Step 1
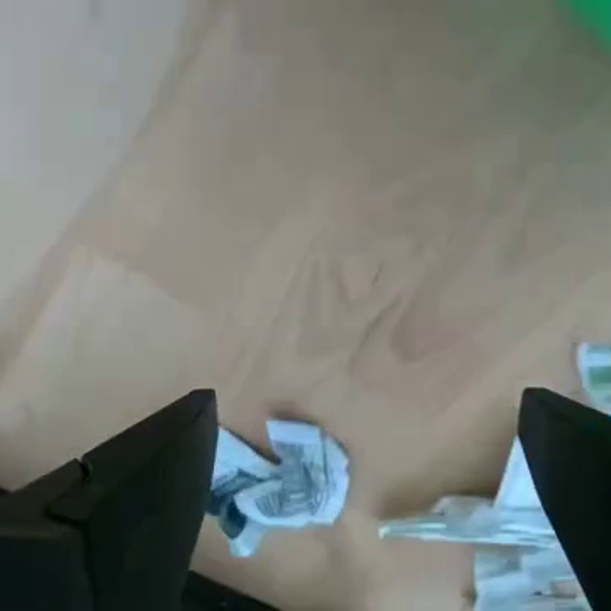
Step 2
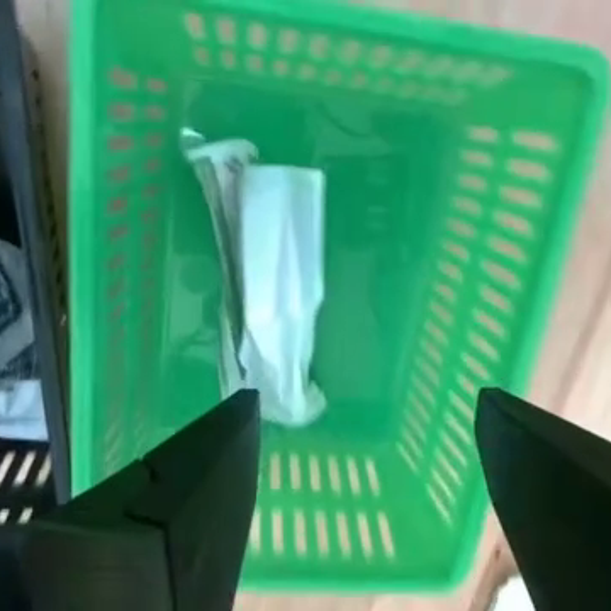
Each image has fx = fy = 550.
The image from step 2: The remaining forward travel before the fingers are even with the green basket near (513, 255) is 4 cm.
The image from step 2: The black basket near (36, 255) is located 8 cm from the end effector's fingertips.
